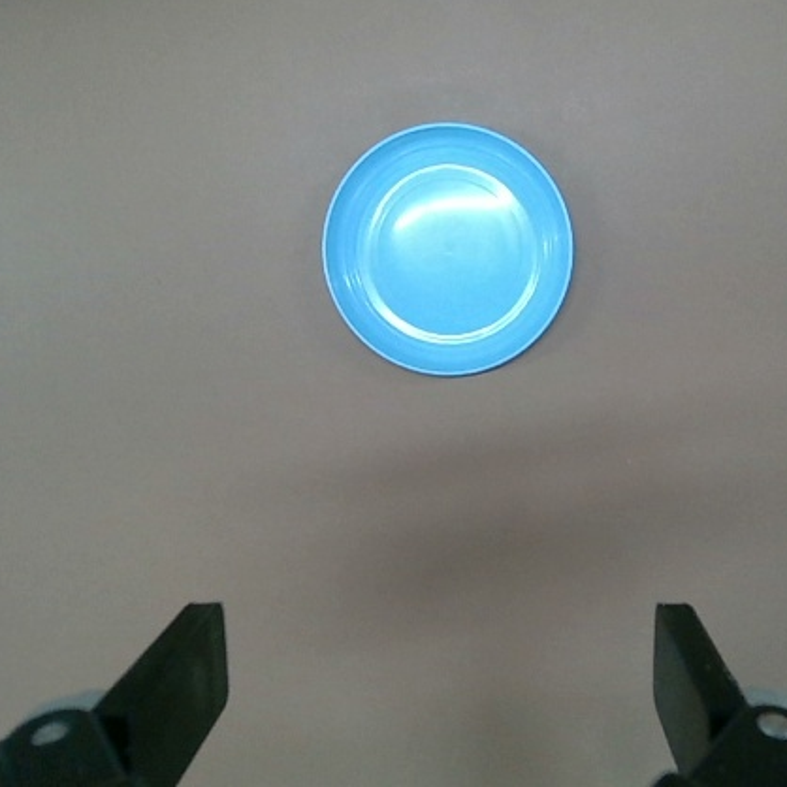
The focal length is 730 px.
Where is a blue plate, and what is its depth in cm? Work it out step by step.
Location: (447, 232)
Edge pixels: (448, 123), (448, 375)
Apparent size = 375 − 123 = 252 px
Actual size ≈ 19.8 cm
Depth = focal length × actual size ÷ apparent size = 730 × 19.8 ÷ 252 = 57.4 cm
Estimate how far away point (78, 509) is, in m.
0.625
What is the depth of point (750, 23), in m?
0.576
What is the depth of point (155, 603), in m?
0.633
